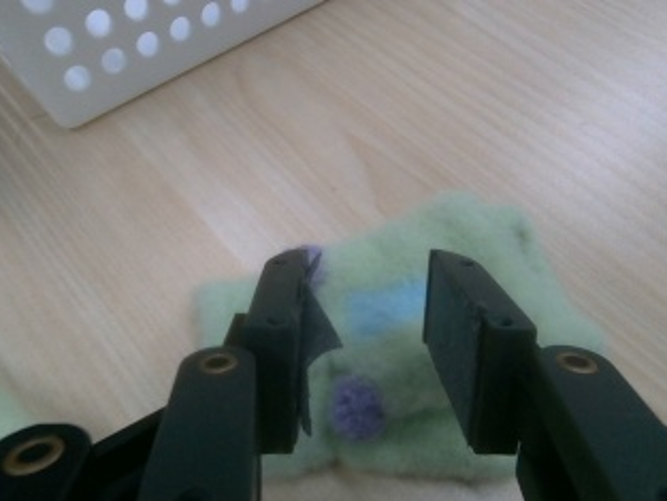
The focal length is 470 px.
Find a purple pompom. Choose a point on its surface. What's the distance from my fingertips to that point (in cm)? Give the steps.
Where the fingertips would meet: at (361, 282), depth ≈ 11.2 cm
Purple pompom: at (354, 408), depth ≈ 11.5 cm
Forward = object depth − fingertip depth = 11.5 − 11.2 = 0.3 cm
Right of the fingertips ≈ -0.1 cm
Down from the fingertips ≈ 3.1 cm
Straight-line distance = √(forward² + right² + down²) = √(0.3² + (-0.1)² + 3.1²) = 3.1 cm
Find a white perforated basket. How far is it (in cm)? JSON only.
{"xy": [88, 50], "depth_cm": 16.6}
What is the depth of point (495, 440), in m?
0.07
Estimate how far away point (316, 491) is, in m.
0.13
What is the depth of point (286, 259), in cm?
9.8
